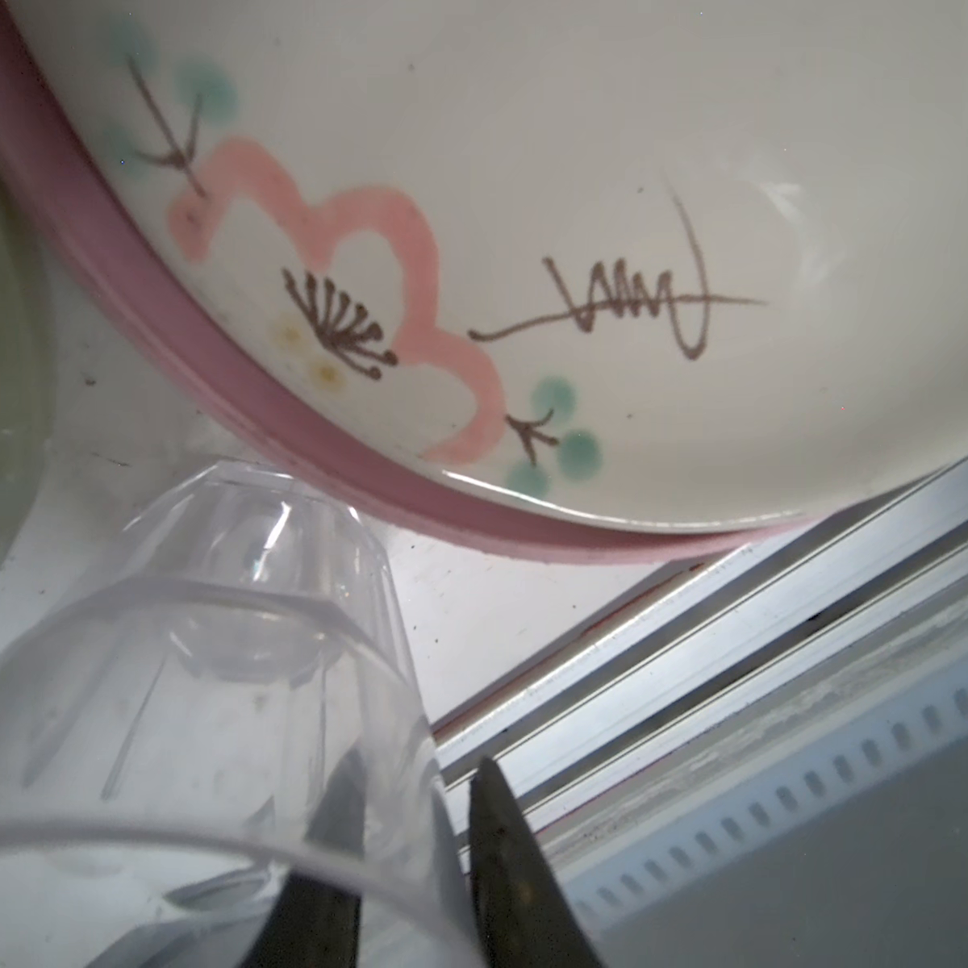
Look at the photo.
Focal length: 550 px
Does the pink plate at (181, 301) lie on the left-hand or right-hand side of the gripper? Hmm, left.
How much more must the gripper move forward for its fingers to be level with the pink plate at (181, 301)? The pink plate at (181, 301): 0.016 meters.
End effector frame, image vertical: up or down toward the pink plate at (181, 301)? Shift up.
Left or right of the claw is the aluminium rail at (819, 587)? Right, judging by the image.
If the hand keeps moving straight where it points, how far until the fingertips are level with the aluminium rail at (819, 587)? Approx. 0.069 meters.
